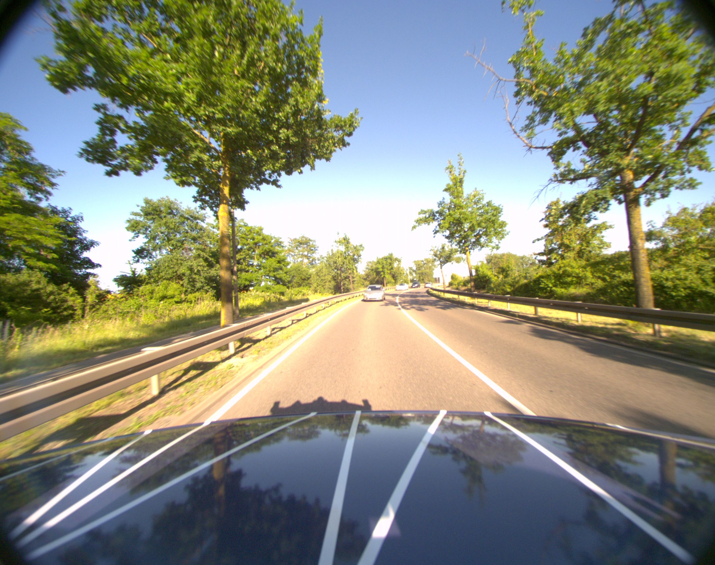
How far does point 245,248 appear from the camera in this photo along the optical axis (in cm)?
3328

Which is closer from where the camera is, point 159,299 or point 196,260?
point 159,299

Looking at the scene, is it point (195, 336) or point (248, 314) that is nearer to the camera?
point (195, 336)

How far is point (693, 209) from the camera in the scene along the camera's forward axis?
10945 millimetres

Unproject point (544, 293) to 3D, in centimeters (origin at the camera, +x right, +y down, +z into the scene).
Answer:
(1106, 46, 1499)

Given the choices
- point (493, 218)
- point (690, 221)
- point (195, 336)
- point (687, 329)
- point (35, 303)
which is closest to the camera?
point (687, 329)

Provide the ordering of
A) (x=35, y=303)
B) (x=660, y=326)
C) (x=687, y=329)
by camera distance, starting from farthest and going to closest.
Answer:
(x=35, y=303)
(x=660, y=326)
(x=687, y=329)

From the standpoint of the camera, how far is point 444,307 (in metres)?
16.1

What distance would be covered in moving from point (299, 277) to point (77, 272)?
27402 mm

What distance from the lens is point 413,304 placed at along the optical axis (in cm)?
1830

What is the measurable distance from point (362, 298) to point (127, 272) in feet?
93.8

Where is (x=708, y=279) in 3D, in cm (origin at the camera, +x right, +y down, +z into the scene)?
(1082, -16, 778)

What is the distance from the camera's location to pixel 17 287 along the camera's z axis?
10638mm

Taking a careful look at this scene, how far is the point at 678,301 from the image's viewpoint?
804cm

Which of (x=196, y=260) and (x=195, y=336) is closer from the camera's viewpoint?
(x=195, y=336)

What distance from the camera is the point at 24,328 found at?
9.63 m

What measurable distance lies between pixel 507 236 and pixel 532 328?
11.1 meters

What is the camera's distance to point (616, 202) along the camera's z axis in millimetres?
7024

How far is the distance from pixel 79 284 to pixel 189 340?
1469 cm

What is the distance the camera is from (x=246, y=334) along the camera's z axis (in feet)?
18.3

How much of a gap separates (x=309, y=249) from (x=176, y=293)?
126 ft

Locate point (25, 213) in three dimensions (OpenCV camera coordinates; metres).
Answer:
(-17.62, -3.81, 13.25)

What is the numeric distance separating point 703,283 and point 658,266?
286 cm
